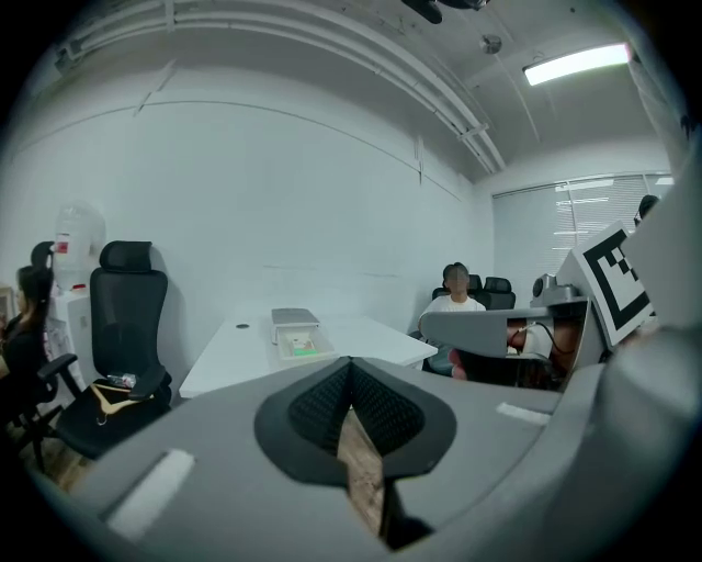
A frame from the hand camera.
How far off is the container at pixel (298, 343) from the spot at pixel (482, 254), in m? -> 2.521
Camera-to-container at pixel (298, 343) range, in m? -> 0.560
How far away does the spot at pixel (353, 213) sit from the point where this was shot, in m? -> 1.094
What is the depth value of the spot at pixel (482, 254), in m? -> 1.955
